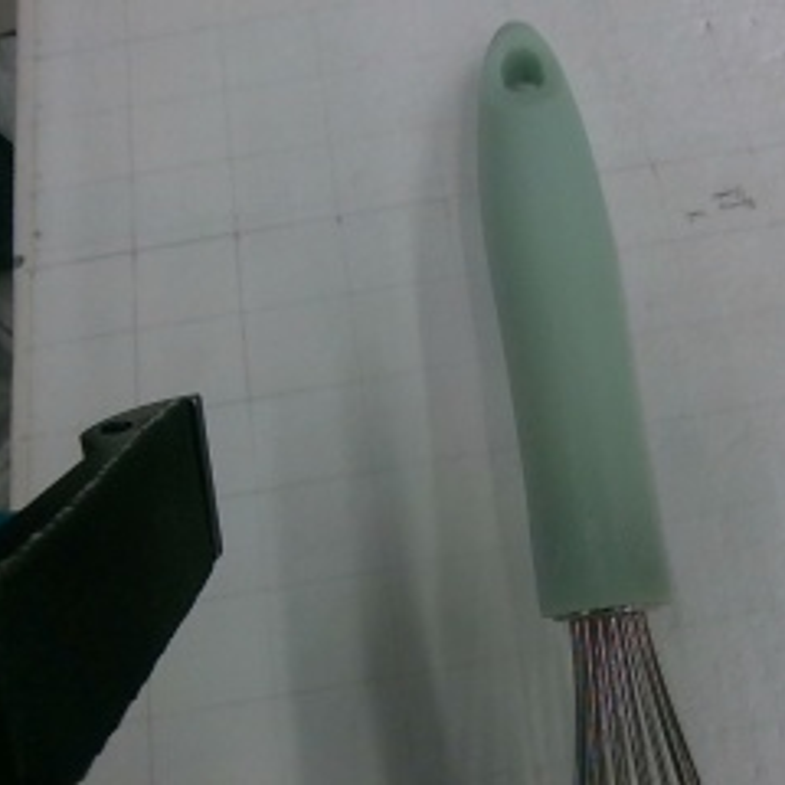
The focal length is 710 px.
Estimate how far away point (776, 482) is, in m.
0.141
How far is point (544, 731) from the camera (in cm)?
12.9
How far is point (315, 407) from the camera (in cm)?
14.8
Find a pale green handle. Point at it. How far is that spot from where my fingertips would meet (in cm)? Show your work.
Where the fingertips would meet: at (529, 433), depth ≈ 11.2 cm
Pale green handle: at (547, 237), depth ≈ 13.2 cm
Ahead = object depth - fingertip depth = 13.2 - 11.2 = 2.0 cm
Right of the fingertips ≈ 0.5 cm
Down from the fingertips ≈ -3.5 cm
Distance = √(ahead² + right² + down²) = √(2.0² + 0.5² + (-3.5)²) = 4.1 cm
